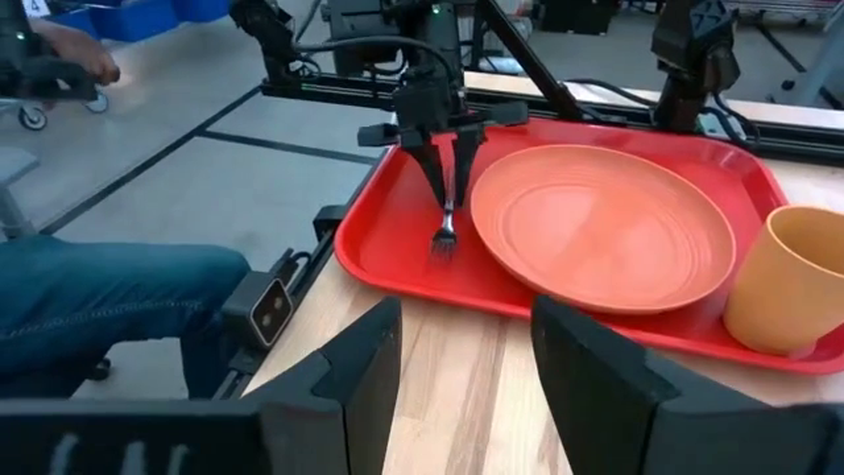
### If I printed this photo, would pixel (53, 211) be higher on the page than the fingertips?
yes

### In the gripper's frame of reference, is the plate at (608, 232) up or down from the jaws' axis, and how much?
down 0.089 m

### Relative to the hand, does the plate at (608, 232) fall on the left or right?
right

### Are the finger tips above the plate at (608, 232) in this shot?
no

